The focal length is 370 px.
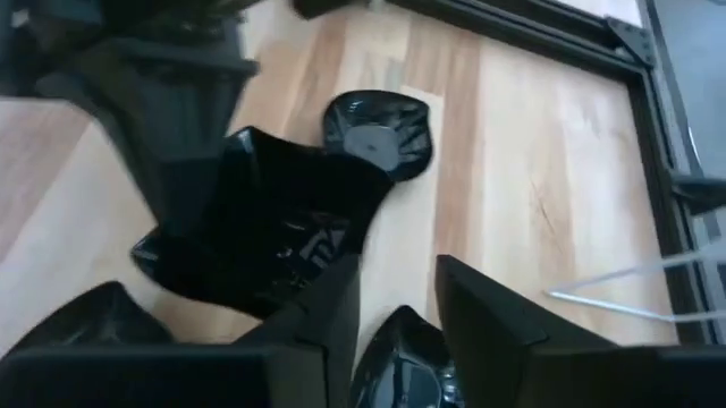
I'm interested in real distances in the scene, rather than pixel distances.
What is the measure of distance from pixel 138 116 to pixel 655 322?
1.301 ft

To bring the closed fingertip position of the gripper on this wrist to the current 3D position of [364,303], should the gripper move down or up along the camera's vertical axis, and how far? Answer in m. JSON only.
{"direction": "down", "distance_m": 0.050}

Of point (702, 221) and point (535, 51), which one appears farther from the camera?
point (535, 51)

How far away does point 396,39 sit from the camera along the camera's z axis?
37.0 cm

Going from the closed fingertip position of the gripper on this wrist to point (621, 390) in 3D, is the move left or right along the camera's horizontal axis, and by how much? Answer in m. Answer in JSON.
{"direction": "right", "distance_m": 0.018}

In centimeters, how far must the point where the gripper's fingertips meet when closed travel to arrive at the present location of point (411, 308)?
14.3

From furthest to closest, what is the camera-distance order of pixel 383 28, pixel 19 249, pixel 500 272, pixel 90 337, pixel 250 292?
pixel 383 28, pixel 500 272, pixel 19 249, pixel 90 337, pixel 250 292

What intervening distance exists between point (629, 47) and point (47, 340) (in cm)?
58.7

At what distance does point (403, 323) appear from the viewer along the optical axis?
0.770 ft

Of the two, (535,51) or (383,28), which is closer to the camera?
(383,28)

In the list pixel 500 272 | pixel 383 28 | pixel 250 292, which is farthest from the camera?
pixel 383 28

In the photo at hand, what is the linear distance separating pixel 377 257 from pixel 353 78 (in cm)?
16.8

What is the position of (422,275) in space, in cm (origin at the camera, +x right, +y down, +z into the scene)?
(4.5, 5.3, 27.7)

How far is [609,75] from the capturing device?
425mm

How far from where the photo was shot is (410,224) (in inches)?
11.49

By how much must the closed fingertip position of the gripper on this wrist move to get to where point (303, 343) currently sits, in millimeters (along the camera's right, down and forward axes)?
(-20, 3, -51)

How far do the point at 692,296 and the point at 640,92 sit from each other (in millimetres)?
231

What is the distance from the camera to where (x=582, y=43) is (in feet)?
1.360

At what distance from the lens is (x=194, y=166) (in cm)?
16.0

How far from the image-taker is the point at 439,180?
0.316 m

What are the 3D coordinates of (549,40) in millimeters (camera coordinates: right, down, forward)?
(206, -183, 403)

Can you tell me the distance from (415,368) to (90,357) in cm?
22.0

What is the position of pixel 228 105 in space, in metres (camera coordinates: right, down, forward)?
(-0.061, -0.045, 0.167)

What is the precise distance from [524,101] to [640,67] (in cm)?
16.7

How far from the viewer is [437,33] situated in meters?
0.388

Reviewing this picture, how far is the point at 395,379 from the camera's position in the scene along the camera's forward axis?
22.5 centimetres

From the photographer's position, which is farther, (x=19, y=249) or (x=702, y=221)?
(x=702, y=221)
